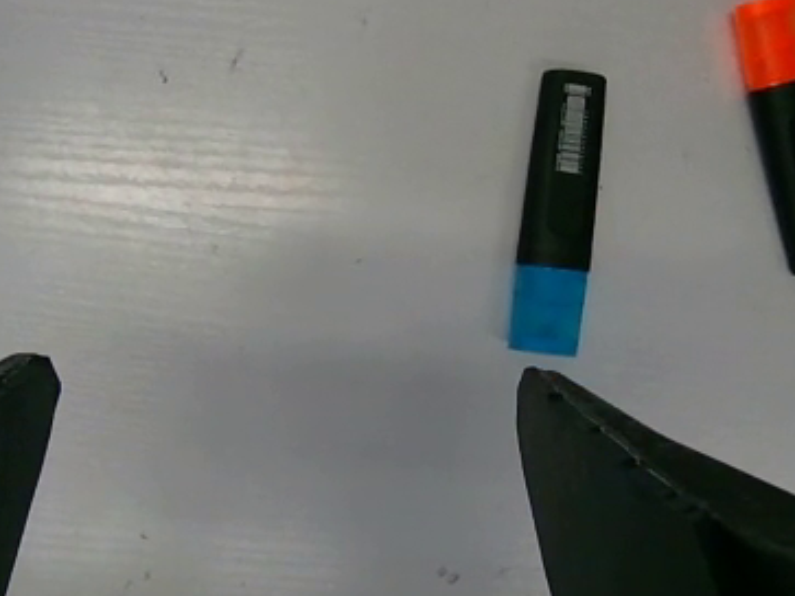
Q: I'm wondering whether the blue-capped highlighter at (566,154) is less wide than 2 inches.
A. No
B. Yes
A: B
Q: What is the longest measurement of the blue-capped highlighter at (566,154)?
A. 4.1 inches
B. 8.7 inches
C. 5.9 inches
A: A
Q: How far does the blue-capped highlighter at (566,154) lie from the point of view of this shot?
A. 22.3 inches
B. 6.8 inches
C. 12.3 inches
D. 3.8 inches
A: C
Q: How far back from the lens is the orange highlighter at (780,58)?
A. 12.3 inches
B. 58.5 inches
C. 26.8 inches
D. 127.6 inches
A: A
